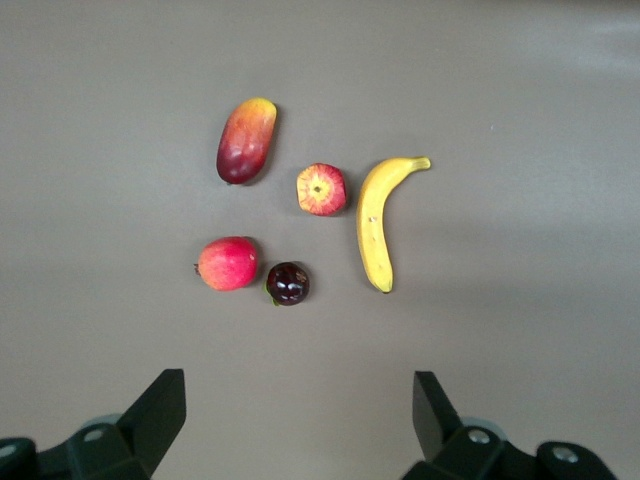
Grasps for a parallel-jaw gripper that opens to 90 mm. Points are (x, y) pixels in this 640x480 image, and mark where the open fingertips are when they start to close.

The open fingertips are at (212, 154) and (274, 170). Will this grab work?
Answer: Yes

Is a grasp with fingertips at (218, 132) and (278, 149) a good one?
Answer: Yes

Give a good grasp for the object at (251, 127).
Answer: [[219, 135], [276, 150]]

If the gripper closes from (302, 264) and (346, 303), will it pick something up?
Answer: No

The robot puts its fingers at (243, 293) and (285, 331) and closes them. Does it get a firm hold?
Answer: No

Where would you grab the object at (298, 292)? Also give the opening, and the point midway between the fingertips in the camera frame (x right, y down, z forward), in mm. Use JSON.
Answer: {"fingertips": [[267, 263], [312, 300]], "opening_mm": 82, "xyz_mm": [-47, 53, 552]}

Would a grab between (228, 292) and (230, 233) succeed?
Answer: Yes

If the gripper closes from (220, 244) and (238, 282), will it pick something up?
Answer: No

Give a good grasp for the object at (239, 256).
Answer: [[215, 234], [244, 292]]

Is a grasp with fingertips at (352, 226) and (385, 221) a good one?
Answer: Yes

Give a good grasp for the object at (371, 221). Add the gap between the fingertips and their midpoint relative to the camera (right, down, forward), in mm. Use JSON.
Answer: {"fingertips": [[352, 213], [386, 221]], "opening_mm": 49, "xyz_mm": [65, -38, 542]}

